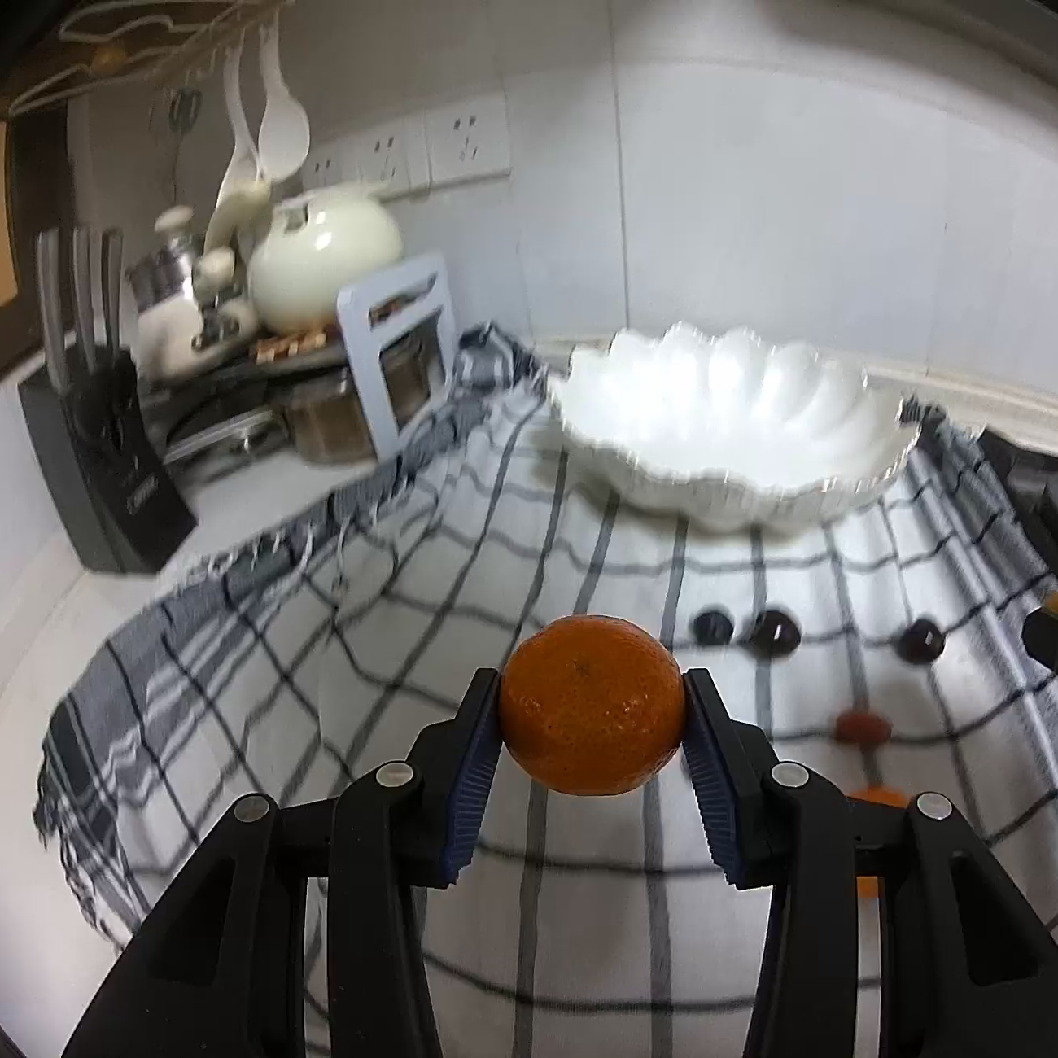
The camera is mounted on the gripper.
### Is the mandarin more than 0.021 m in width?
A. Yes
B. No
A

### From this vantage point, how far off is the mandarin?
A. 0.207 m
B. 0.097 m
B

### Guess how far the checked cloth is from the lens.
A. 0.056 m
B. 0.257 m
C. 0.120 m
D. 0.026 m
B

